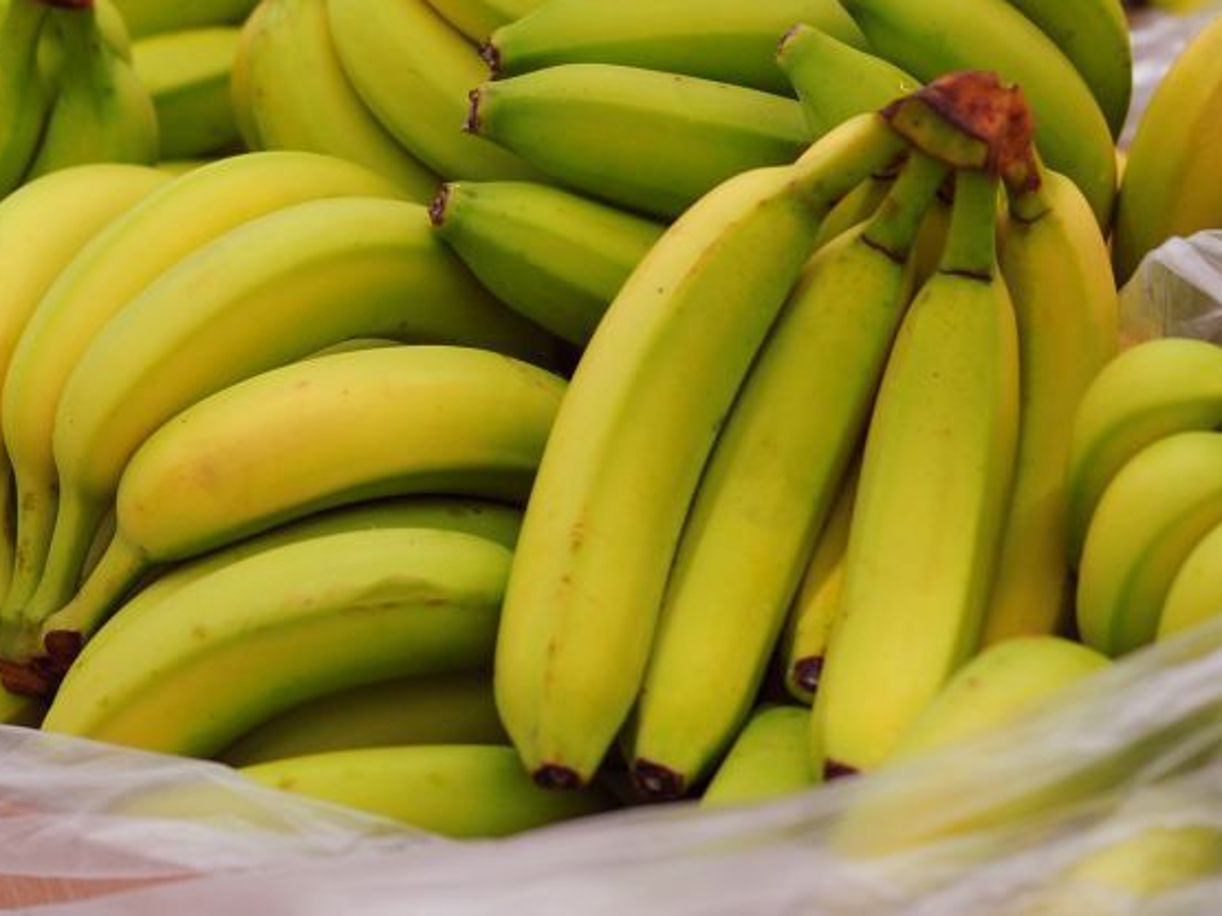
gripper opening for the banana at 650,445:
4 cm.
